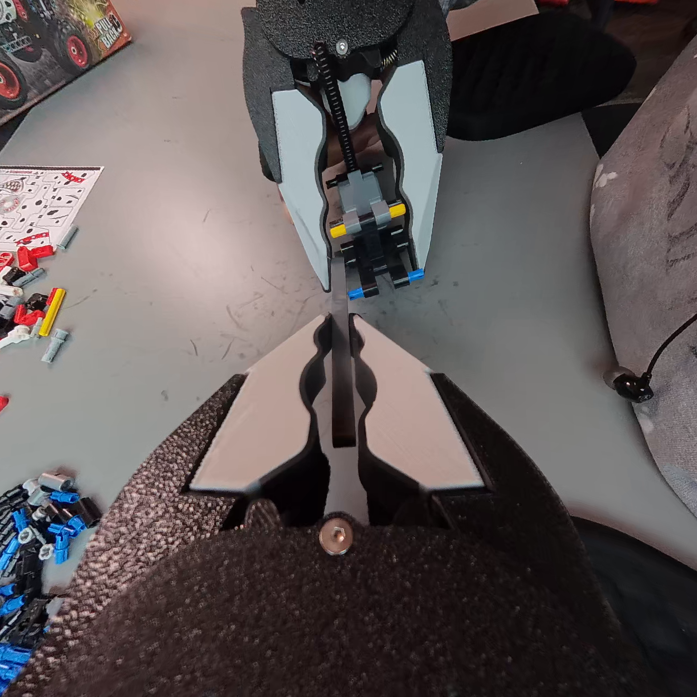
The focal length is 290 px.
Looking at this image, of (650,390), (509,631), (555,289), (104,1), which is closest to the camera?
(509,631)

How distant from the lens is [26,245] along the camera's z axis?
255 mm

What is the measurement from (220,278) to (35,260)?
0.549ft

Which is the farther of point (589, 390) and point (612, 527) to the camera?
point (589, 390)

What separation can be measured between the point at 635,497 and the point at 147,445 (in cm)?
26.8

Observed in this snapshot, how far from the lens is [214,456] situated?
0.069 m

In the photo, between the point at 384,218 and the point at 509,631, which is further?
the point at 384,218

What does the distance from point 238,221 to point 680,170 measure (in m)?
0.277

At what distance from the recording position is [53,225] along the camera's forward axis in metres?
0.263

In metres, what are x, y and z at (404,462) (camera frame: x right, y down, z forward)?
(0.013, 0.027, 0.069)

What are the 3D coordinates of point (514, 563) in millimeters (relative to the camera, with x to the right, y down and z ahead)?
(28, 36, 49)

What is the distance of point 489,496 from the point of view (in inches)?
2.46

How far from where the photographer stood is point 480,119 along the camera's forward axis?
0.243m

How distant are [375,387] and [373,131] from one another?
0.191 m

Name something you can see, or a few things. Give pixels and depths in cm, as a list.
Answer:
- scratched grey table (181, 264): 23.2 cm

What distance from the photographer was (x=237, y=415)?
0.081 m

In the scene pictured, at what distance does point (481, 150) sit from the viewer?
0.250 m

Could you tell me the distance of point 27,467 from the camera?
18.0cm
